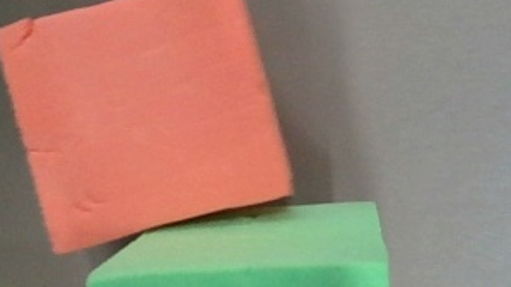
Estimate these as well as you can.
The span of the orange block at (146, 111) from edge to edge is 6.0 centimetres.
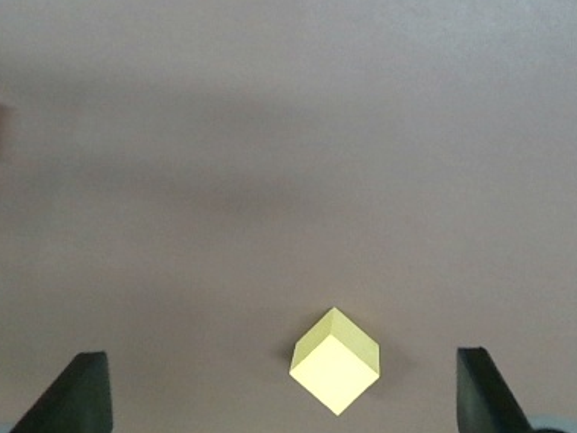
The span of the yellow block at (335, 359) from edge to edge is 8.1 centimetres.
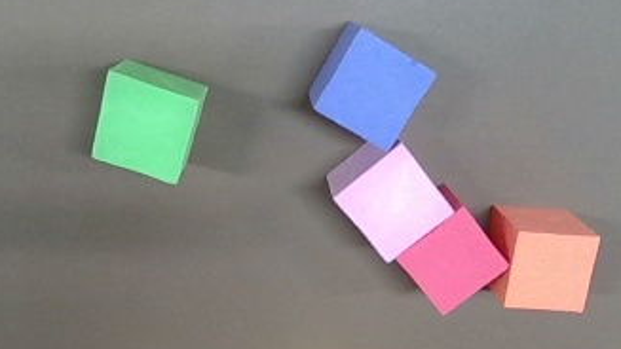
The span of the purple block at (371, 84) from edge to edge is 6.4 centimetres.
